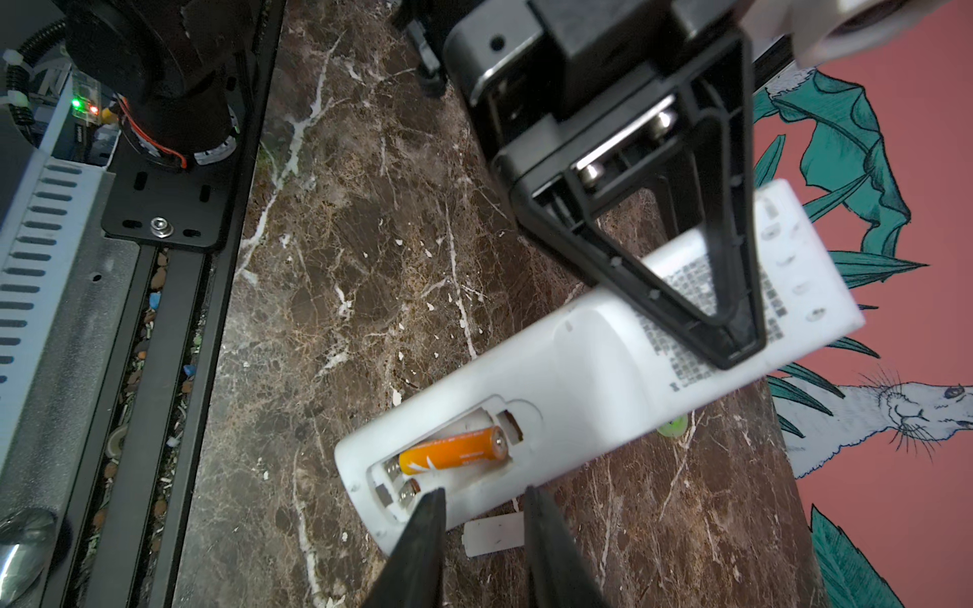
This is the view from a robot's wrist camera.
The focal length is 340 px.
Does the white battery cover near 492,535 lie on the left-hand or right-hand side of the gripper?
Right

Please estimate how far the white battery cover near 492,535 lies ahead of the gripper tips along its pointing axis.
12.2 cm

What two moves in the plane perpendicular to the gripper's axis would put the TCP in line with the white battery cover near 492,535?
Right by 1.1 cm, down by 20.5 cm

